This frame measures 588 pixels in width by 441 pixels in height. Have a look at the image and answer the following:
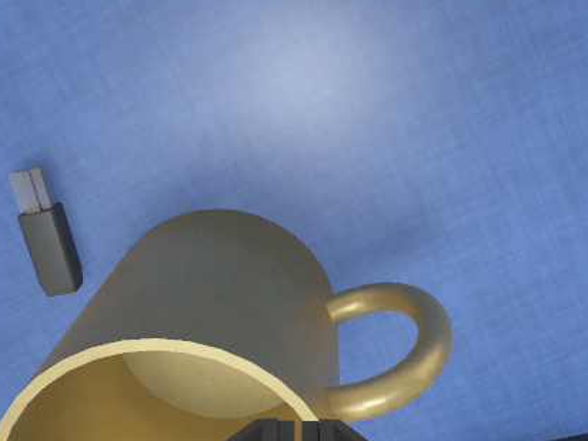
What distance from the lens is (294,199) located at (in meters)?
0.265

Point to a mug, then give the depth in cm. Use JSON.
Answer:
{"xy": [186, 401], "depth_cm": 28.7}

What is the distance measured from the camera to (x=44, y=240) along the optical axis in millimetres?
261

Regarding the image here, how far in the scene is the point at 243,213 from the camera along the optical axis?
0.265 m

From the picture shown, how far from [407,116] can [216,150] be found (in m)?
0.069

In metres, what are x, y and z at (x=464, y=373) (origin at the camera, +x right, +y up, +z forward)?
(0.067, -0.060, 0.283)

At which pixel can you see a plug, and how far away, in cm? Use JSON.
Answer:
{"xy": [46, 231], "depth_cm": 26.0}

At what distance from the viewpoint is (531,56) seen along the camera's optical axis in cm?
24.6

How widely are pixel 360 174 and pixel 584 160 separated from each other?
80 mm

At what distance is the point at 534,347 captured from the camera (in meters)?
0.279

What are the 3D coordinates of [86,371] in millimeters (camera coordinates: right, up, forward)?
(-70, -51, 246)

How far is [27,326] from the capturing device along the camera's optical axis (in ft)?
0.932

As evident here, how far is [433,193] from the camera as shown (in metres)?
0.262

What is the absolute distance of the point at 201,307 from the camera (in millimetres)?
184

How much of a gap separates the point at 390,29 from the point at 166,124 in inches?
3.35
